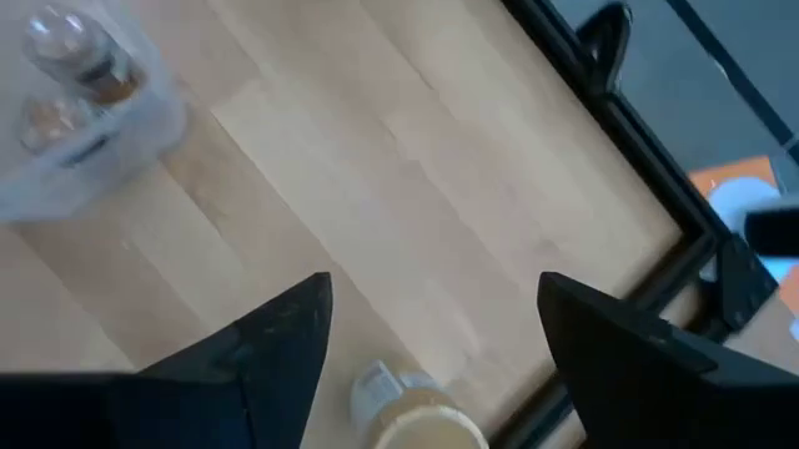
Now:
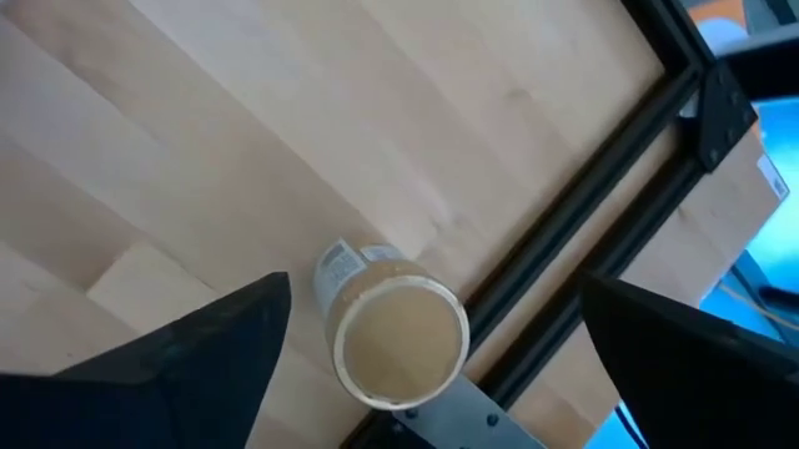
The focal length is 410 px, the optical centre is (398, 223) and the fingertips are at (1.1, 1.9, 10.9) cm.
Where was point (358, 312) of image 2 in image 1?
[393, 436]
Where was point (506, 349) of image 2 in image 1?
out of view
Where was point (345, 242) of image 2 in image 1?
[384, 366]
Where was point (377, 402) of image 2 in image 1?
out of view
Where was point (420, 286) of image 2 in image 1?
[450, 418]
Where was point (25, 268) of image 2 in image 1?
[110, 351]
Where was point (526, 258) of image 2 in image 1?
[550, 402]
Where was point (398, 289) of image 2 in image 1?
[431, 419]
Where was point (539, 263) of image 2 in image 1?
[563, 409]
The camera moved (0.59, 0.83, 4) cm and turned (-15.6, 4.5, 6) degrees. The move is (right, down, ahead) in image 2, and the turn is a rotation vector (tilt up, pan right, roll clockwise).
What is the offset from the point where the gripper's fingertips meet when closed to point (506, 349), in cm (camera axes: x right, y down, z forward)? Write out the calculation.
Match in image 1: out of view, so can't triangulate
Depth ≈ 30.6 cm
Right of the camera = (x - centre x) · depth / focal length = (506 - 398) · 30.6 / 410 = 8.1 cm
Down from the camera = (y - centre y) · depth / focal length = (349 - 223) · 30.6 / 410 = 9.4 cm
From the fingertips = (right, down, depth) - fingertips = (8.1, 9.4, 30.6) - (1.1, 1.9, 10.9) = (7.0, 7.5, 19.7) cm
Between the fingers? no
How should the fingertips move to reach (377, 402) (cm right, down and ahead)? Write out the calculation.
Match in image 1: out of view, so can't triangulate
Depth ≈ 16.6 cm
Right of the camera = (x - centre x) · depth / focal length = (377 - 398) · 16.6 / 410 = -0.9 cm
Down from the camera = (y - centre y) · depth / focal length = (402 - 223) · 16.6 / 410 = 7.2 cm
From the fingertips = (right, down, depth) - fingertips = (-0.9, 7.2, 16.6) - (1.1, 1.9, 10.9) = (-2.0, 5.3, 5.7) cm
Between the fingers? no
